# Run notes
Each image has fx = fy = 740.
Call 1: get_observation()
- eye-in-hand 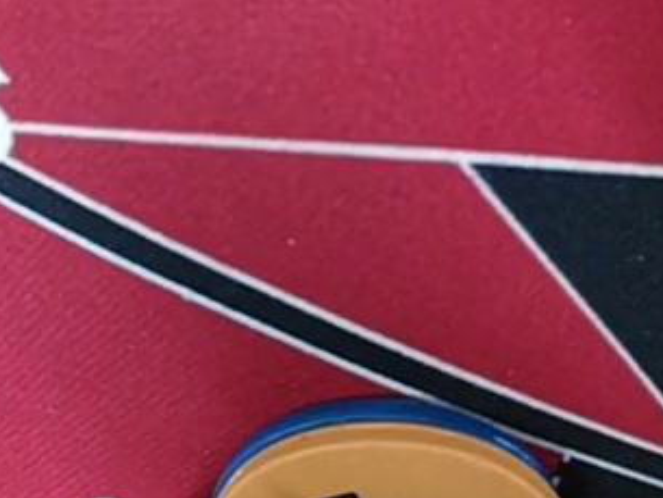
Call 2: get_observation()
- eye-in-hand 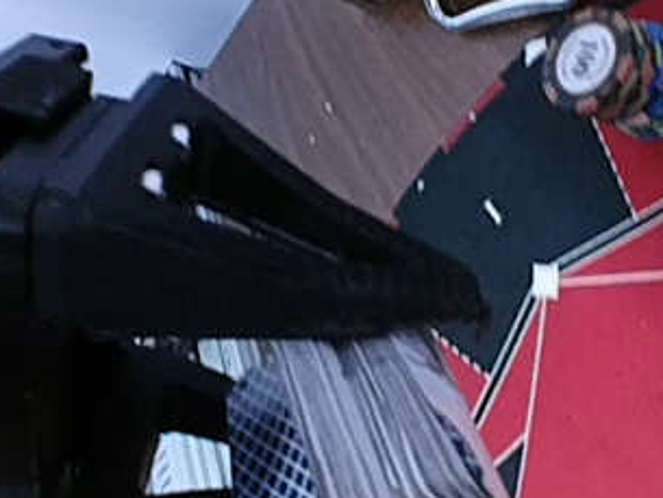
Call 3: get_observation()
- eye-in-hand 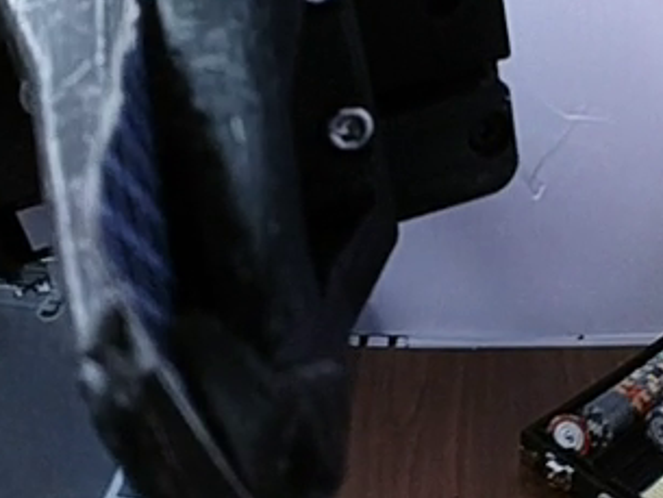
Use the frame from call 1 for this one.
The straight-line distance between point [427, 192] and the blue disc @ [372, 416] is 0.028 m.
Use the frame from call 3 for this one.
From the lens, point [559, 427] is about 0.556 m away.
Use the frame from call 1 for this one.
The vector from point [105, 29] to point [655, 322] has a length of 0.070 m.
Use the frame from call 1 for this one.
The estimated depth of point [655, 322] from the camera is 0.082 m.
